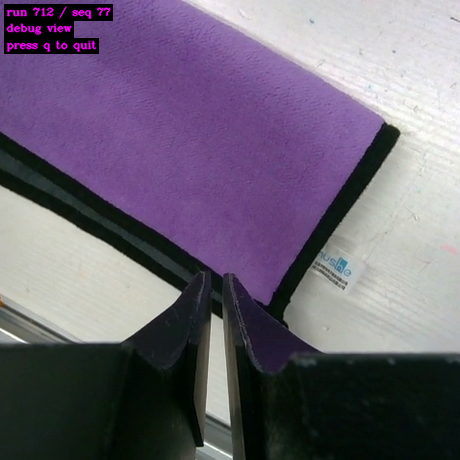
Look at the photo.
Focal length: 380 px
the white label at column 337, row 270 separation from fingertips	10.2 cm
